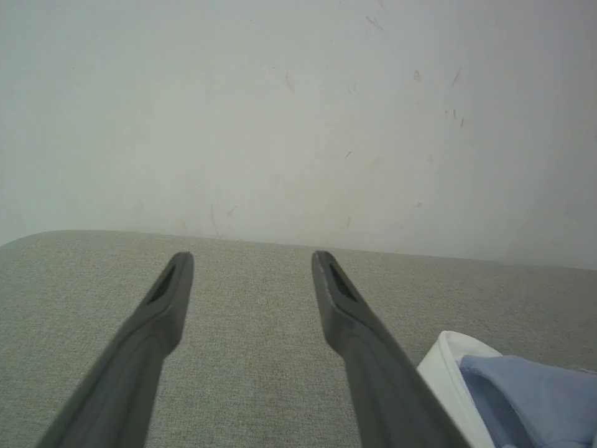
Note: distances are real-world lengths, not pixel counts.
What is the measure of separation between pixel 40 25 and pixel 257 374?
1.920 ft

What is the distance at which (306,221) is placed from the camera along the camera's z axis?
1.977ft

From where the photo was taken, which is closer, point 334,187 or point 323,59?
point 323,59

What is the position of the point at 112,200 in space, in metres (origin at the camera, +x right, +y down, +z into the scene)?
(-0.362, -0.046, 0.552)

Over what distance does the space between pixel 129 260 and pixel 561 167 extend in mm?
733

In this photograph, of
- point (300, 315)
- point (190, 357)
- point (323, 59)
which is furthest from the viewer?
point (323, 59)

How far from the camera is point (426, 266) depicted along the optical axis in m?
0.419

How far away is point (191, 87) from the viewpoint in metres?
0.471

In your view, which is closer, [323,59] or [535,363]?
[535,363]

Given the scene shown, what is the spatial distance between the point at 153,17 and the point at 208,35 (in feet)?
0.278

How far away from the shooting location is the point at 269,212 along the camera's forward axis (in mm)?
588

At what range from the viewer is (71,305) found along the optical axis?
0.280 meters

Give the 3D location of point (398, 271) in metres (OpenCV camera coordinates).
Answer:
(0.122, 0.059, 0.398)

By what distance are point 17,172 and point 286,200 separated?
517mm

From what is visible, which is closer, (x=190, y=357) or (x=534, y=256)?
(x=190, y=357)

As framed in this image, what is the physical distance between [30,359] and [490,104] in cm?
67.9

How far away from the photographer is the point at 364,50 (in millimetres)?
468

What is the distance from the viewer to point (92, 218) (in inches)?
22.34

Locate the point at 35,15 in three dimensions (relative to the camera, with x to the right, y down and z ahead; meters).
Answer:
(-0.402, -0.321, 0.399)

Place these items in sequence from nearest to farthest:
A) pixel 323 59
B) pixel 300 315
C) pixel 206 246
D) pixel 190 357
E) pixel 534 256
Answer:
pixel 190 357, pixel 300 315, pixel 206 246, pixel 323 59, pixel 534 256

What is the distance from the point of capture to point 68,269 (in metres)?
0.334

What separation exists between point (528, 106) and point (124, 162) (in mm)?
699

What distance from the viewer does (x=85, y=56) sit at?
1.422 feet
